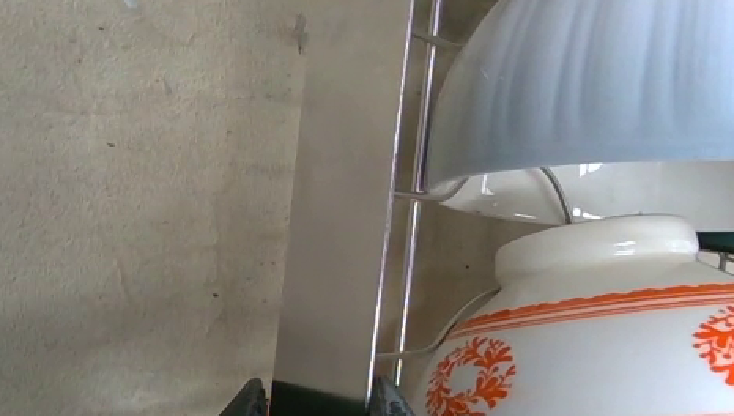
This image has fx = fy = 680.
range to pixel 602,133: 11.4 cm.
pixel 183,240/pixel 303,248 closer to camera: Pixel 303,248.
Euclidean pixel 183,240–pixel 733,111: 12.7 cm.
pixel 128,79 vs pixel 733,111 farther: Pixel 128,79.
